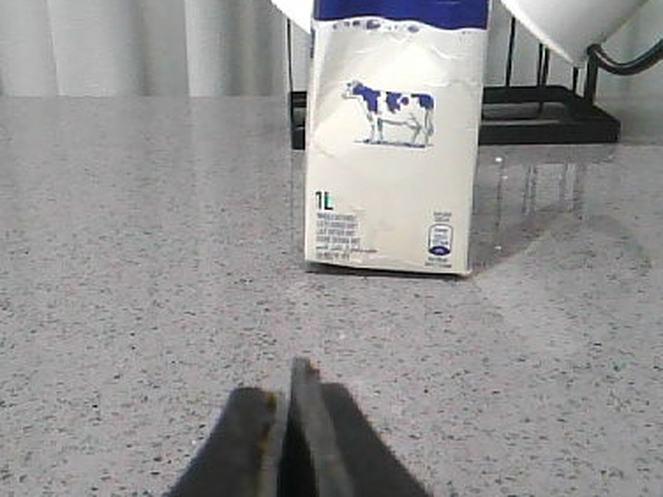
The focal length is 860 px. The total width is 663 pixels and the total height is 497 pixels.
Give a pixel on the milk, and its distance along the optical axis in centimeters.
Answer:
[397,83], 36.1 centimeters

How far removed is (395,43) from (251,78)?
435mm

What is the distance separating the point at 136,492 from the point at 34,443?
4.4 cm

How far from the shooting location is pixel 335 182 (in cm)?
37.9

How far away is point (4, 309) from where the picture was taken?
363 mm

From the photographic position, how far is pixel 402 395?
30.2cm

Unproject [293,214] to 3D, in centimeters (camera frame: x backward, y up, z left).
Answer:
(-47.7, 1.9, 2.1)

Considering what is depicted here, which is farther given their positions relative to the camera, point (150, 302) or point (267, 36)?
point (267, 36)

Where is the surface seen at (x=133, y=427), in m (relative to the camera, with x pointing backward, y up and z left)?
(-0.282, -0.059, 0.065)

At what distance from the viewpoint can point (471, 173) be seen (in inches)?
14.64

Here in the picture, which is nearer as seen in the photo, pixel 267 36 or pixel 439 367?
pixel 439 367

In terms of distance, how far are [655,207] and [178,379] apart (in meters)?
0.300

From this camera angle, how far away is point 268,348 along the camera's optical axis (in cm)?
33.3

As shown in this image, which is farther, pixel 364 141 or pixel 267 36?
pixel 267 36

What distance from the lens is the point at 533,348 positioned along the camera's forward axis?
33.5 cm

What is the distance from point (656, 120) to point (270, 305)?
0.426 m

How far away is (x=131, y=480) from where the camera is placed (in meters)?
0.256

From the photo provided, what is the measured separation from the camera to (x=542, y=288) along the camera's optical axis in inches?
15.21
